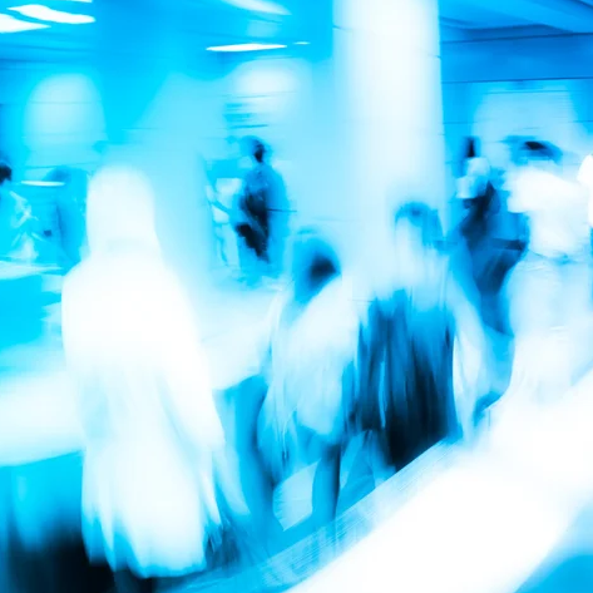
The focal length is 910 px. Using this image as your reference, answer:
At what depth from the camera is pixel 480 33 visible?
5786 millimetres

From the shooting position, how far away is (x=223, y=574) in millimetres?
3193

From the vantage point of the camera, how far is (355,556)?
11.9ft

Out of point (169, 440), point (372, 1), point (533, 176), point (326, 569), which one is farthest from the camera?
point (533, 176)

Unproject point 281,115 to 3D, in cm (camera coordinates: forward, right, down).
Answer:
(410, -7, -81)

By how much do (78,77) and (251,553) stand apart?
7.11ft

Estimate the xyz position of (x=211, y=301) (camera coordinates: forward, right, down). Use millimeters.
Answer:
(4194, -390, 23)

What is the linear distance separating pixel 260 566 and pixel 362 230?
1.58 meters

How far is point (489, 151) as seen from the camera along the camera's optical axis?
544cm

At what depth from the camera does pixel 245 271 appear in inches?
164

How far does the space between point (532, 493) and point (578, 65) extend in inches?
179

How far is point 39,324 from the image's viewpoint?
3468mm

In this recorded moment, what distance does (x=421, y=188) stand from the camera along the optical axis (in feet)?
14.8

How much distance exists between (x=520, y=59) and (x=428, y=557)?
410 cm

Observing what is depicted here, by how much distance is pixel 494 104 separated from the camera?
231 inches

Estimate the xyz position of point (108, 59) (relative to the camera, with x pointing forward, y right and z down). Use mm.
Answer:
(4384, -899, -1133)

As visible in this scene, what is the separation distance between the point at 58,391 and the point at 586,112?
5364mm

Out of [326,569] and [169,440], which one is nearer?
[169,440]

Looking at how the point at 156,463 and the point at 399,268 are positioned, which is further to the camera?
the point at 399,268

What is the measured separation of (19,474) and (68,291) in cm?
125

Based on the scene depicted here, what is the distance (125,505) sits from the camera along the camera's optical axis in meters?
2.96

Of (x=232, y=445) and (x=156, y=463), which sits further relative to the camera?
(x=232, y=445)

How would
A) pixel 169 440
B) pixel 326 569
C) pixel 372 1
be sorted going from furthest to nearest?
pixel 372 1 → pixel 326 569 → pixel 169 440
